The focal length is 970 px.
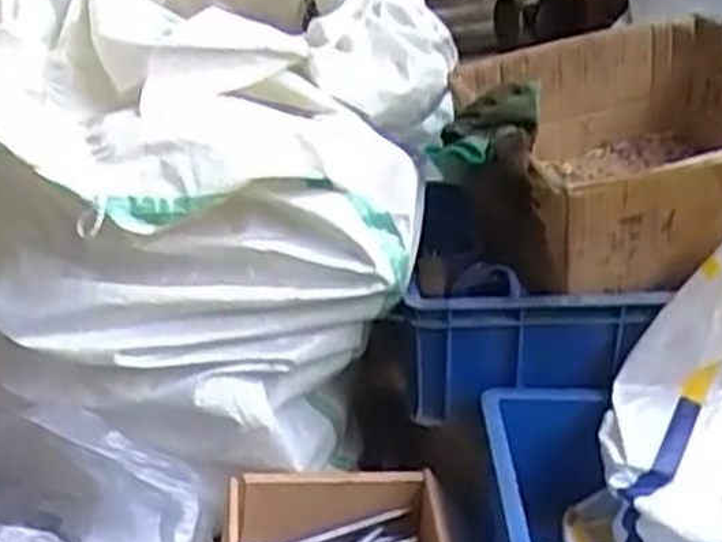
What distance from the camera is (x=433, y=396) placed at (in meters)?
0.96

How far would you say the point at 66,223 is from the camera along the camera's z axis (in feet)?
2.85

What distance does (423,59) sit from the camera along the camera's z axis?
40.21 inches

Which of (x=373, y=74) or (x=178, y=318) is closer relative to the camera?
(x=178, y=318)

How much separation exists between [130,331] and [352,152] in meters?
0.26

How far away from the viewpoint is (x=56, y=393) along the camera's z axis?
87.7 cm

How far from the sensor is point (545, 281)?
937 mm

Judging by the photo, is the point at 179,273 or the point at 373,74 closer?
the point at 179,273

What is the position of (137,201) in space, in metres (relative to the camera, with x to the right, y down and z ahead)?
(-0.185, -0.058, 0.802)

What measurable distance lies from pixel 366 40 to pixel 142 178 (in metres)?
0.31

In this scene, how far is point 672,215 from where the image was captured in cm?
84.2

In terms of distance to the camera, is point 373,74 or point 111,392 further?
point 373,74

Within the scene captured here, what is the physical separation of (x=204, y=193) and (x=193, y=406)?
21.3 cm

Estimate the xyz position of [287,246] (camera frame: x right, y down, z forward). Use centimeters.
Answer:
(-6.6, -2.2, 86.9)

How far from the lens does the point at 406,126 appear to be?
1.06 metres

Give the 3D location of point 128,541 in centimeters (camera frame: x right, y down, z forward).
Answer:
(-20.5, 23.8, 85.1)

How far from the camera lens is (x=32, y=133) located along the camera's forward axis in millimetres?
770

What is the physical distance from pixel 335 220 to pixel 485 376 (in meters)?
0.22

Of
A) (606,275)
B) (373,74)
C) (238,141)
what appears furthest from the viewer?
(373,74)

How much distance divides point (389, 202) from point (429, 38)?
0.795 feet

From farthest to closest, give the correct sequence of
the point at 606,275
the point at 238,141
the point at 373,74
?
the point at 373,74 > the point at 606,275 > the point at 238,141

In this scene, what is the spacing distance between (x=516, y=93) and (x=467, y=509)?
44.6cm

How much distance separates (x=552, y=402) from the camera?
92.0 centimetres
